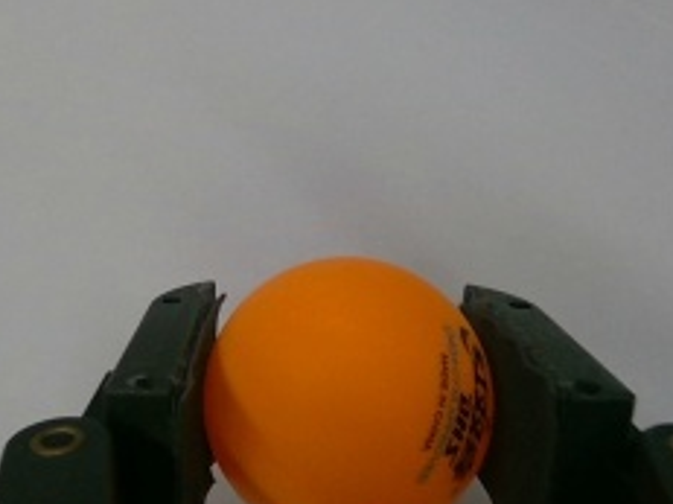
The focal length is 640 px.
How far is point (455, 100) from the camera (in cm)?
16.4
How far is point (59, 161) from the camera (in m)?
0.166
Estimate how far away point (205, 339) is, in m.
0.084
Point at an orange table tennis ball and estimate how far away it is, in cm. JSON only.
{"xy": [348, 386], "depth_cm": 6.8}
